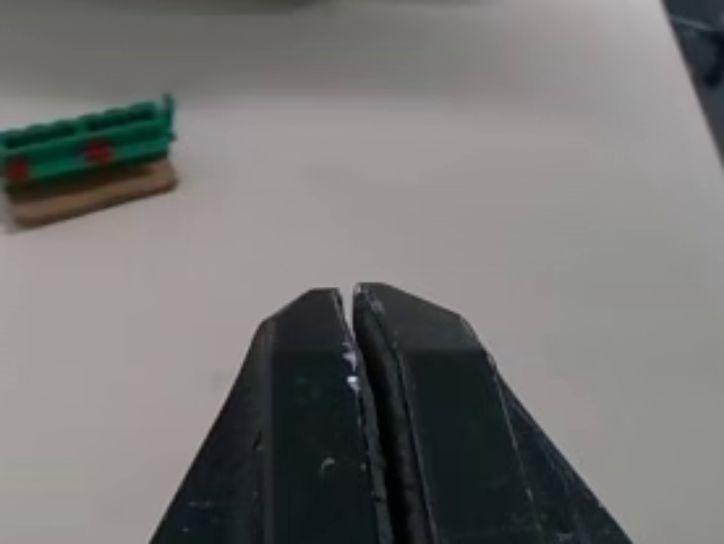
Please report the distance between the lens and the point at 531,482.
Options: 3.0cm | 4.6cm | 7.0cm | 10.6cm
7.0cm

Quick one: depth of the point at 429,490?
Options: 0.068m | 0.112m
0.068m

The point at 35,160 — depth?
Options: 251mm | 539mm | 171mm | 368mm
251mm

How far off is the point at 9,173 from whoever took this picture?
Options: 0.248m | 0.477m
0.248m

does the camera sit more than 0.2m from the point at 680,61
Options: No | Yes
Yes

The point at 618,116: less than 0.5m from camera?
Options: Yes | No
Yes

